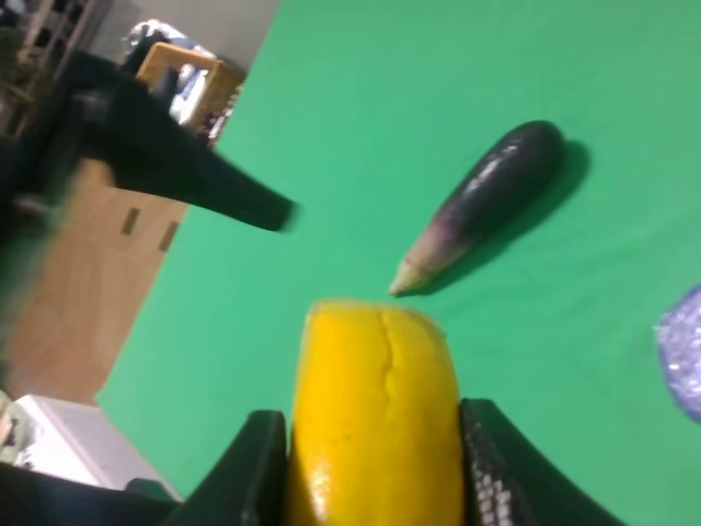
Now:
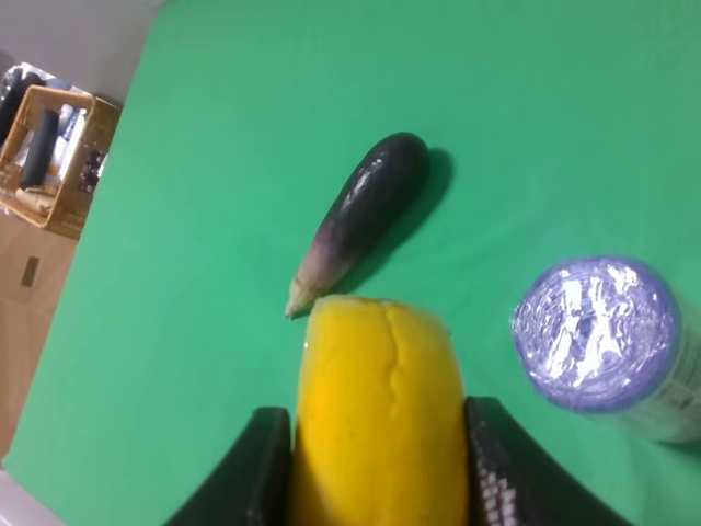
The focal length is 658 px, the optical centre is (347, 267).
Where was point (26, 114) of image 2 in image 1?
[149, 70]
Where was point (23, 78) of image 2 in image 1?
[149, 35]
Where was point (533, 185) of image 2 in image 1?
[680, 190]
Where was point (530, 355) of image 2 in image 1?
[674, 366]
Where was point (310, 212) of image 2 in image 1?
[428, 192]
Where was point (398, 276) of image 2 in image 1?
[515, 268]
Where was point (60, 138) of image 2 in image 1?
[178, 96]
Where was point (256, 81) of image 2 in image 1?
[388, 56]
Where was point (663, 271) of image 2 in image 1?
out of view
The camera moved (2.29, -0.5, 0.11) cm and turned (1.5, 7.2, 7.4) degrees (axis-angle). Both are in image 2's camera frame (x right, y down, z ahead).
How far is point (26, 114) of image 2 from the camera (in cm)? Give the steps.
Match in image 1: (149, 70)
Lens distortion: small
With the camera's turn undone = (149, 70) rotated by (-1.5, -7.2, -7.4) degrees = (33, 113)
Shift in x = 33 − 26 = 7 px, too small to triangulate
Depth by eye ≈ 295.1 cm
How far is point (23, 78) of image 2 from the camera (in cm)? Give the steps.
Match in image 1: (149, 35)
Lens distortion: small
With the camera's turn undone = (149, 35) rotated by (-1.5, -7.2, -7.4) degrees = (28, 77)
Shift in x = 28 − 23 = 5 px, too small to triangulate
Depth by eye ≈ 334.6 cm
